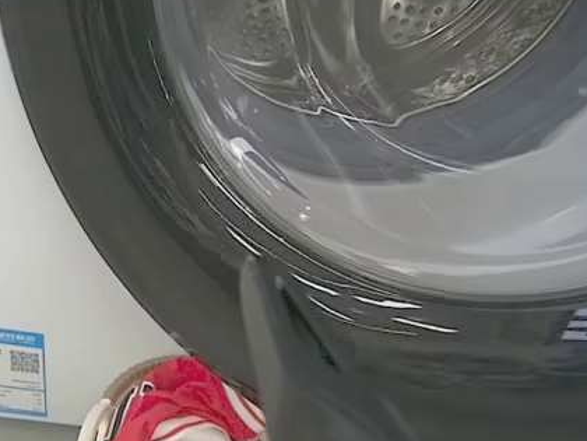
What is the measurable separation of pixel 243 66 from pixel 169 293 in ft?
0.51

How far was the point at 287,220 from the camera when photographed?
47.9cm

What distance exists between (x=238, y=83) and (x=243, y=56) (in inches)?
0.67

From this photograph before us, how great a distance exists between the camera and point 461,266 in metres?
0.52

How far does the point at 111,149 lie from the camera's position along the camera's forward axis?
0.41 m

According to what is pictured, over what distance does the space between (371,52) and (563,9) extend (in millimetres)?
113

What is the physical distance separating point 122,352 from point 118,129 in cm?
21.3

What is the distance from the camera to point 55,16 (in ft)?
1.19

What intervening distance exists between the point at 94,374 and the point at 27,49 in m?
0.30

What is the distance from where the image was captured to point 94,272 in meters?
0.50

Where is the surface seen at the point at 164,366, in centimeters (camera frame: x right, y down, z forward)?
(-9.7, 11.0, 52.9)

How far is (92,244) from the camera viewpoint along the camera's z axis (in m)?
0.45

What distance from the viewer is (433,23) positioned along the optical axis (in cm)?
45.8

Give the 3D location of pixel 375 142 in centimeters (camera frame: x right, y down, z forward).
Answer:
(5.3, -5.3, 49.3)

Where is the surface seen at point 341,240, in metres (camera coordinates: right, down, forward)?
(0.030, 0.013, 0.504)

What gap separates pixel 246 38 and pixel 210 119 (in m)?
0.06

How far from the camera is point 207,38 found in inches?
16.68

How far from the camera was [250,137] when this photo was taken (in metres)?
0.46
